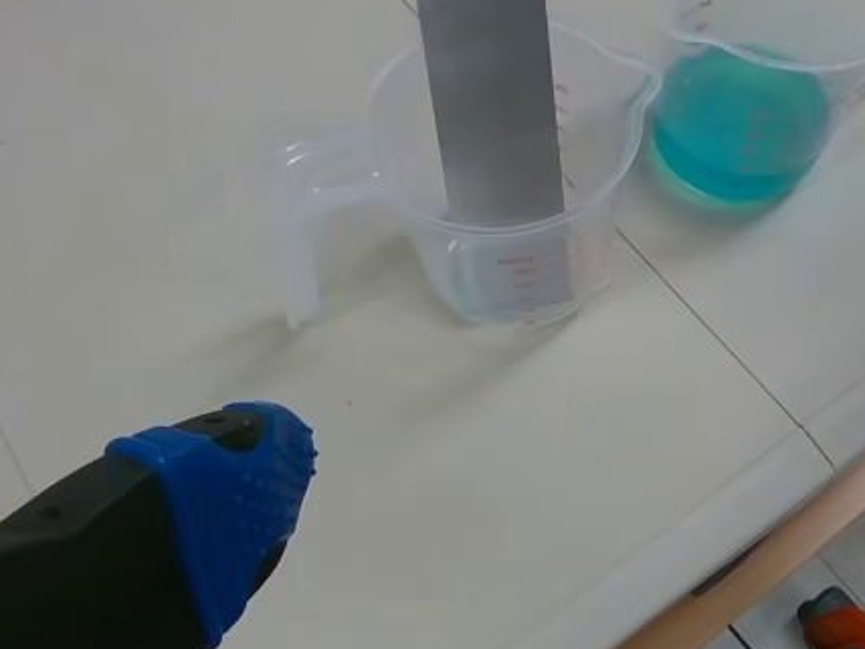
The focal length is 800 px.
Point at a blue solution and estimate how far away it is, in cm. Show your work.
Location: (740, 126)
Edges: (657, 109), (817, 154)
Size in the image = √((817 − 657)² + (154 − 109)²) = 166 px
Actual size ≈ 7.1 cm
Depth = focal length × actual size ÷ size in the image = 800 × 7.1 ÷ 166 = 34.2 cm
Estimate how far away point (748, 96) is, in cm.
30.5
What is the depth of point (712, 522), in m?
0.296
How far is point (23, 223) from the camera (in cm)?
33.2
